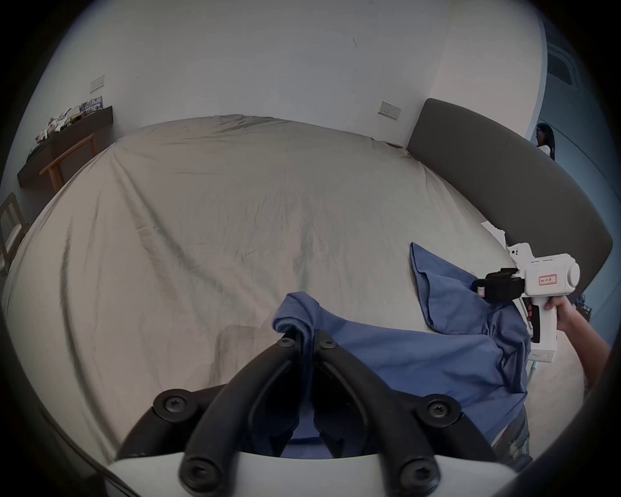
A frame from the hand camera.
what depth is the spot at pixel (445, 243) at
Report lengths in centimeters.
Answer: The camera is 37 centimeters from the spot at pixel (445, 243).
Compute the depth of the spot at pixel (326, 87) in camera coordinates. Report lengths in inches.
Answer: It's roughly 34 inches from the lens.
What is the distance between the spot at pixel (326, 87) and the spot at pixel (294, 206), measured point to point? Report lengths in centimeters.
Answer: I'd say 108 centimeters.
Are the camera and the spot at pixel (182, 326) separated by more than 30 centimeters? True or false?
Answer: false
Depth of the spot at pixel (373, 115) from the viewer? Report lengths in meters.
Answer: It's roughly 1.03 meters from the lens.
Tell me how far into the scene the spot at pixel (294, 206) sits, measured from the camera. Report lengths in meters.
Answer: It's roughly 0.32 meters from the lens.
